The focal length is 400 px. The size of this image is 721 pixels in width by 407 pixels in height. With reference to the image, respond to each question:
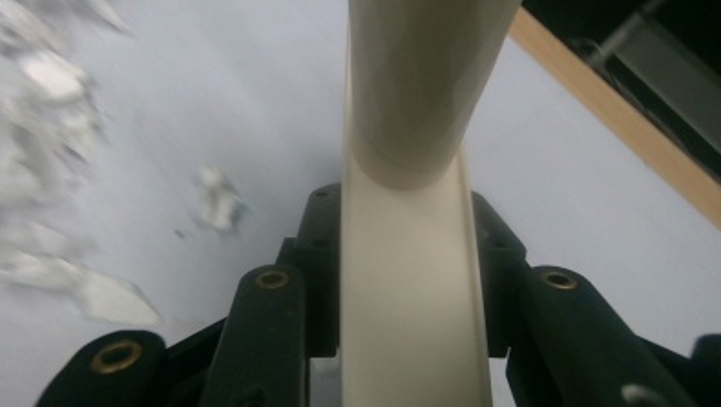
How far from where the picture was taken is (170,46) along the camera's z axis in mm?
216

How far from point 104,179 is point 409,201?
0.469ft

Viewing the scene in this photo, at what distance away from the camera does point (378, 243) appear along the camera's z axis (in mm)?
82

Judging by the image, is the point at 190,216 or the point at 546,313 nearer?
the point at 546,313

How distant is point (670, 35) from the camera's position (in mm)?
1230

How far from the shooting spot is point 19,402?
0.406 feet

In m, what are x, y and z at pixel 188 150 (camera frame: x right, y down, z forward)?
(-0.081, -0.025, 0.187)

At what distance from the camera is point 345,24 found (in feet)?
0.910

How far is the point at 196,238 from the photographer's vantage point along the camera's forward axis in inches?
6.61

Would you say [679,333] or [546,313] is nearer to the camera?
[546,313]

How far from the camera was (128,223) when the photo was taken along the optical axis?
0.530 feet

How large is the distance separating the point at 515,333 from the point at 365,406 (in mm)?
31

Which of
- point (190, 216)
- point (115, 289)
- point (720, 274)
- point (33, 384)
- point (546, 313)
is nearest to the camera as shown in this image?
point (546, 313)

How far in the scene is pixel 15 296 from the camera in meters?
0.137

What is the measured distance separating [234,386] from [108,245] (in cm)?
13.4

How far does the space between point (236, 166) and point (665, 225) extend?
0.297 m

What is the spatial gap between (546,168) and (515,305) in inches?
8.68

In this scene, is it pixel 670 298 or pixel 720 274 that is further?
pixel 720 274

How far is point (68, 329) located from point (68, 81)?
4.56 inches

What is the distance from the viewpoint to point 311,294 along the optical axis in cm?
7.8

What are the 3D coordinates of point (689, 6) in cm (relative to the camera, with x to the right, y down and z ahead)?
(96.4, -57.9, 116.0)

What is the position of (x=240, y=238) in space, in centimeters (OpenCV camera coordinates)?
(-5.3, 1.5, 17.4)

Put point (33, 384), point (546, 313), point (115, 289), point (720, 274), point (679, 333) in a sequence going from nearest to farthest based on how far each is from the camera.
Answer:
point (546, 313), point (33, 384), point (115, 289), point (679, 333), point (720, 274)
